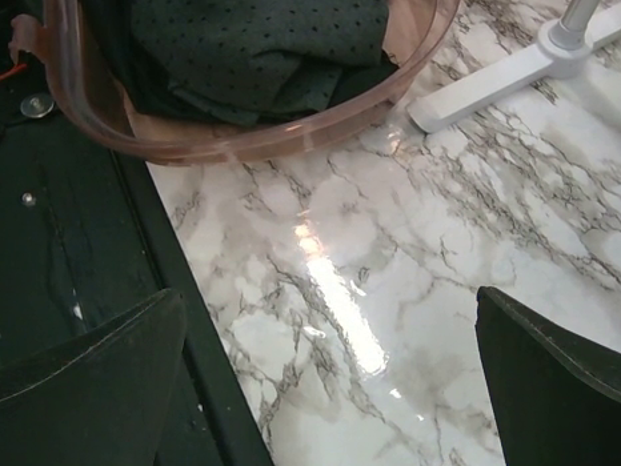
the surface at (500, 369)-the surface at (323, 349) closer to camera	surface at (500, 369)
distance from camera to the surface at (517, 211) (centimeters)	44.5
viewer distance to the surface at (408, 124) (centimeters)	49.1
